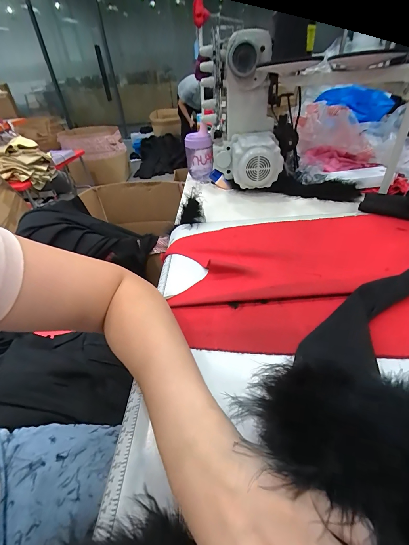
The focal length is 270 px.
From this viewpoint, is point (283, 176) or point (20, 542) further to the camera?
point (283, 176)

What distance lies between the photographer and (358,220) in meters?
0.533

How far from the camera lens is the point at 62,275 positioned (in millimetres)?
280

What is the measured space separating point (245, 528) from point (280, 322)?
0.704 ft

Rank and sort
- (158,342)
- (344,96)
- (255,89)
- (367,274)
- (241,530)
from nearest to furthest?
(241,530) < (158,342) < (367,274) < (255,89) < (344,96)

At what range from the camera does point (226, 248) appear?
0.473m

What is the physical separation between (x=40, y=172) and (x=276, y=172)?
1.891 meters

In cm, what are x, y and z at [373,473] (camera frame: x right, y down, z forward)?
(9.1, 10.8, 14.3)

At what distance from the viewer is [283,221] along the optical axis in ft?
1.815

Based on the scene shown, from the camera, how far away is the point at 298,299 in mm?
365

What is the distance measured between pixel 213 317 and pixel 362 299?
192 millimetres

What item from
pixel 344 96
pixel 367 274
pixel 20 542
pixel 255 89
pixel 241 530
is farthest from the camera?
pixel 344 96

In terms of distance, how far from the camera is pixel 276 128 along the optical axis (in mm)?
684

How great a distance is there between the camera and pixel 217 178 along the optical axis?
2.460ft

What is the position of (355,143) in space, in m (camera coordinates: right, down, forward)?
(0.418, -0.357, 0.739)

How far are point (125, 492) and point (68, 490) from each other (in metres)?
0.145

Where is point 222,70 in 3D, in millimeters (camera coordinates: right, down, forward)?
(43, -498, 657)

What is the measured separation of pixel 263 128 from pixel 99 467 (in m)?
0.768

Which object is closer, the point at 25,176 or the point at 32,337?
the point at 32,337

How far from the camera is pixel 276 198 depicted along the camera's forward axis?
2.231ft

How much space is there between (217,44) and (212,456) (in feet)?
2.484

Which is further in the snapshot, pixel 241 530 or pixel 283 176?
pixel 283 176

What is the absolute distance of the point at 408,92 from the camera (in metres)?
0.484
